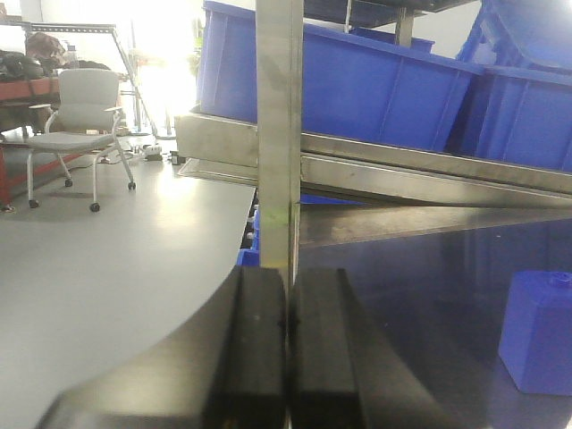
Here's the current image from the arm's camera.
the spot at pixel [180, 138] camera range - 26.6 inches
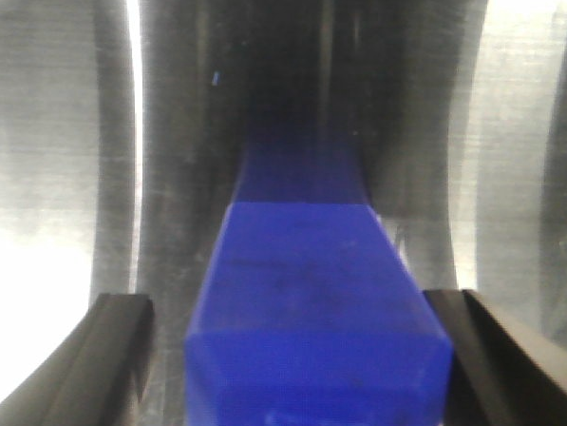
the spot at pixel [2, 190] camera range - 5.5 inches
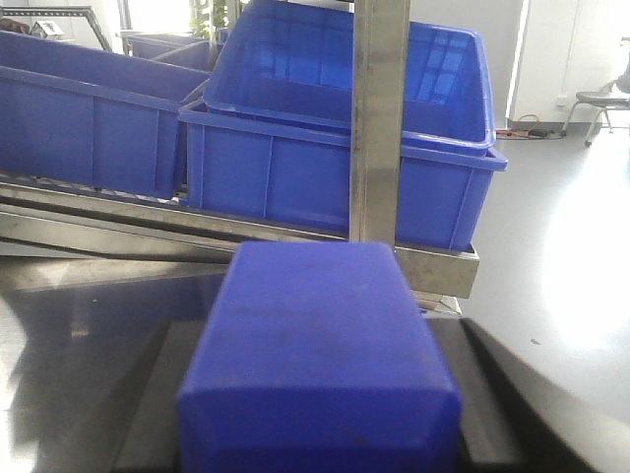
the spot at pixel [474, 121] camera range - 30.3 inches
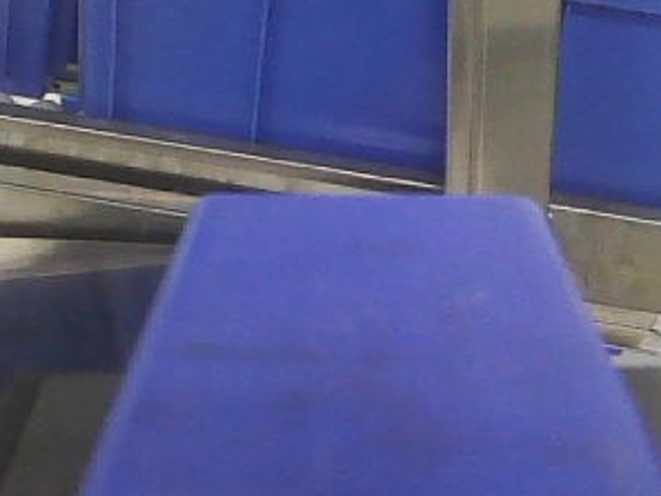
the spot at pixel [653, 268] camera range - 28.5 inches
